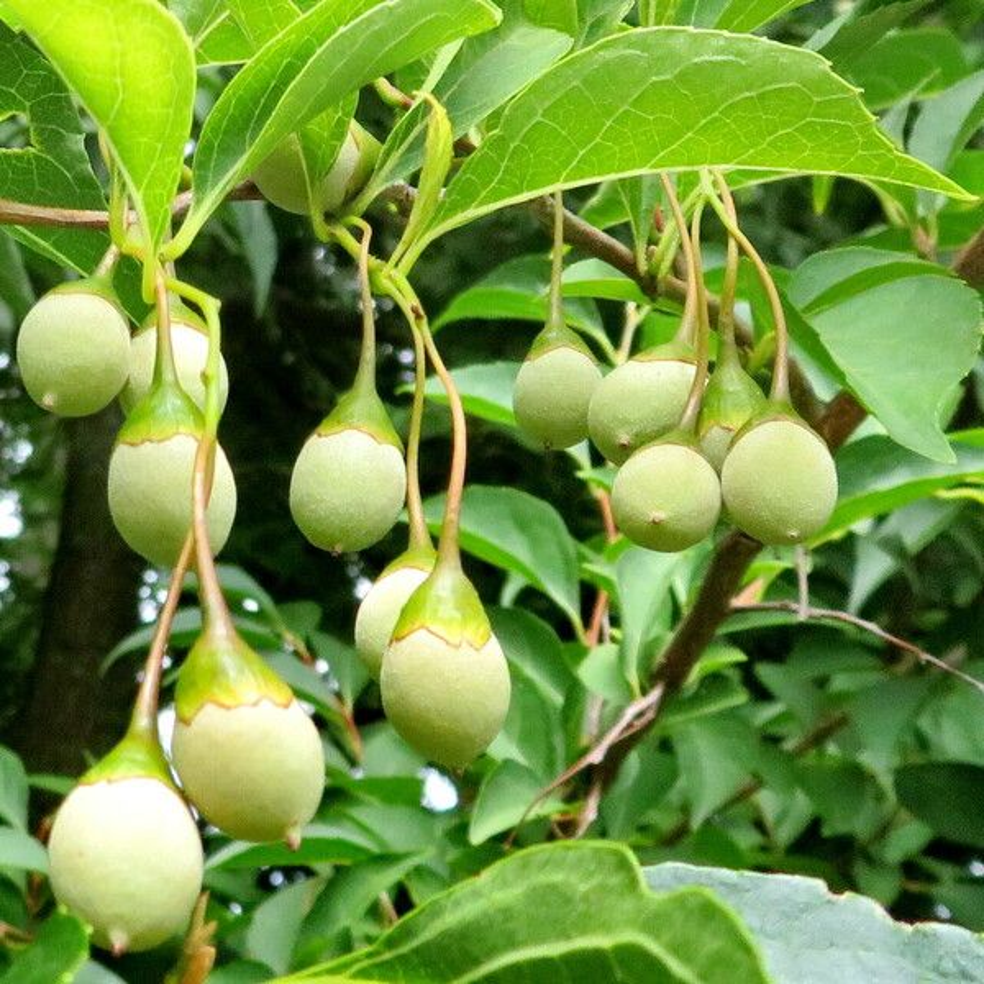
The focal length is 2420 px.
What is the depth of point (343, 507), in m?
0.230
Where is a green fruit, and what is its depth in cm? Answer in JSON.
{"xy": [127, 848], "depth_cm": 18.7}
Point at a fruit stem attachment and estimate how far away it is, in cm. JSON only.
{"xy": [207, 466], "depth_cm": 20.0}
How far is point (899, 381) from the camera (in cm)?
25.9
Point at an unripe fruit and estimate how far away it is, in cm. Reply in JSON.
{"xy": [245, 745], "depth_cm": 19.3}
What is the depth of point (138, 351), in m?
0.231
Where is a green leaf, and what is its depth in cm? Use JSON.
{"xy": [676, 122], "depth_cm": 21.8}
